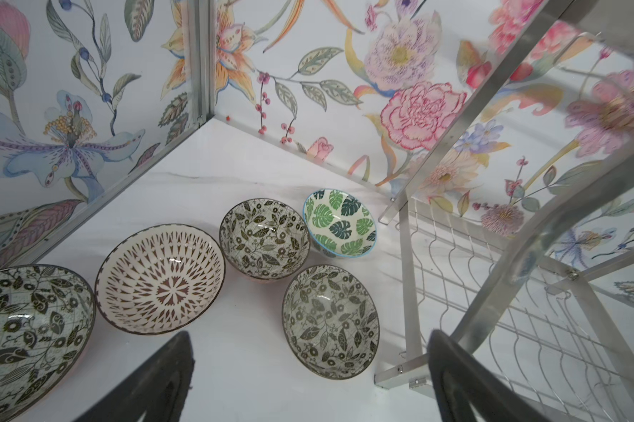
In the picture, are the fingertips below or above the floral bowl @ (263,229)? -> below
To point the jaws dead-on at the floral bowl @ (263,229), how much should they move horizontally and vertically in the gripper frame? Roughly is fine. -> left: 3 inches, then down: 4 inches
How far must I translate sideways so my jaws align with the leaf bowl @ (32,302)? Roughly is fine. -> left: 10 inches
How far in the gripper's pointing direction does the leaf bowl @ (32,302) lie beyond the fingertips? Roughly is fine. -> 4 inches
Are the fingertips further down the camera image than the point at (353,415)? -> no
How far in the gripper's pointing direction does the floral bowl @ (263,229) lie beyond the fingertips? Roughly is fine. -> 10 inches
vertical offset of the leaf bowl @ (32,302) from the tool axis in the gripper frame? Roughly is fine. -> down: 4 inches
